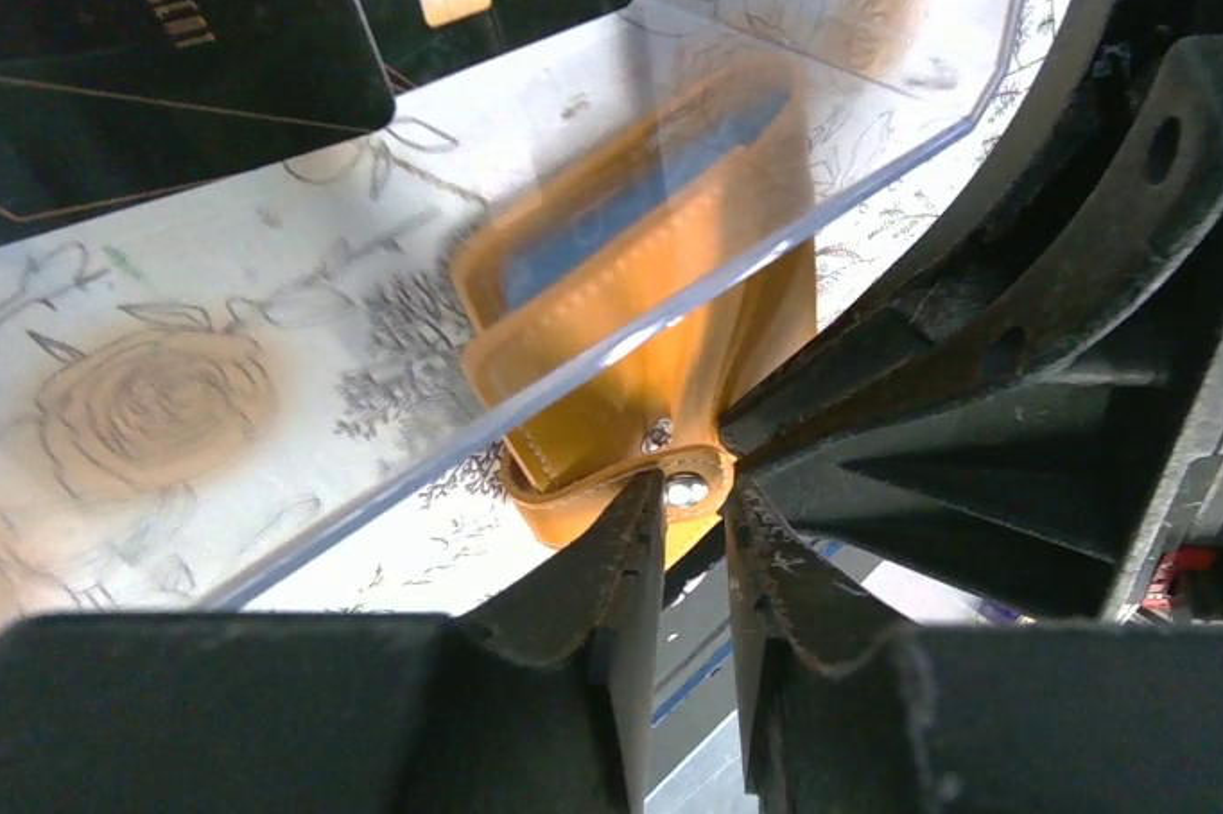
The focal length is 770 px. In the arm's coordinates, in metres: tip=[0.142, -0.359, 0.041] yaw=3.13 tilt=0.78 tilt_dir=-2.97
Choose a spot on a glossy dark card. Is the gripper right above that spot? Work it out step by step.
Glossy dark card: at (153, 70)
Where the gripper would land: (642, 449)
Gap right in the image ~ -0.053 m
Gap up in the image ~ 0.089 m
Image right, in the arm's axes = (cos(yaw), sin(yaw)) = (cos(3.13), sin(3.13)) = (-1.000, 0.012)
Image up, in the arm's axes = (-sin(yaw), cos(yaw)) = (-0.012, -1.000)
Move = gap right * image right + gap up * image up = -0.053 * (-1.000, 0.012) + 0.089 * (-0.012, -1.000) = (0.052, -0.090) m
Target = tip + move = (0.142, -0.359) + (0.052, -0.090) = (0.194, -0.449) m
Distance to move = sqrt(0.052**2 + (-0.090)**2) = 0.104 m
Lined up (within 0.02 m)? 0.104 >= 0.02, so no
